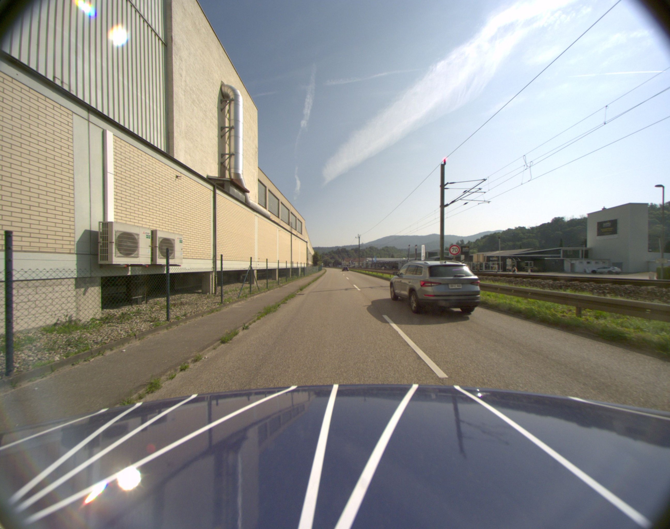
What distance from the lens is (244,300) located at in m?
10.4

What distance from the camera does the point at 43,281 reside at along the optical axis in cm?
451

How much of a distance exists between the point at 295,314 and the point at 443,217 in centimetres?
1594

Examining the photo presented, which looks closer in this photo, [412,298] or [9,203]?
[9,203]

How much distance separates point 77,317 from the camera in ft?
16.7

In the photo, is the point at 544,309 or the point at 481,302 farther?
the point at 544,309

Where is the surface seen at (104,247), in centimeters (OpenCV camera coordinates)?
(-514, -44, 522)

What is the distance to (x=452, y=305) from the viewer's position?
503cm

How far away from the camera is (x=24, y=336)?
4.26m

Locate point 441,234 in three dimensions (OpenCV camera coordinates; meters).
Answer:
(8.57, -2.63, 19.13)

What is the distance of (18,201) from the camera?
4.15 metres

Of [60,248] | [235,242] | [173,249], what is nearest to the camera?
[60,248]

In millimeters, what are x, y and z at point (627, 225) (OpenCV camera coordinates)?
(61439, -8871, 49623)

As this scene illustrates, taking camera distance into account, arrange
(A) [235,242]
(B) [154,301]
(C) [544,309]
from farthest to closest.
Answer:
(A) [235,242], (B) [154,301], (C) [544,309]

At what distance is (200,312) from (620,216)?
262ft

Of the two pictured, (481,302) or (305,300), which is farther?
(305,300)

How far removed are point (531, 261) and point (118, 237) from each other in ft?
239

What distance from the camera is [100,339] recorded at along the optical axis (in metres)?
4.70

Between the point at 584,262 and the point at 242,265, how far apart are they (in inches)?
2877

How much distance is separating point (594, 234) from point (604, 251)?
4.77 metres

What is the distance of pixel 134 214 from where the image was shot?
645 cm

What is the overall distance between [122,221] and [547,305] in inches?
454

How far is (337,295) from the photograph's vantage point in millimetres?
13020
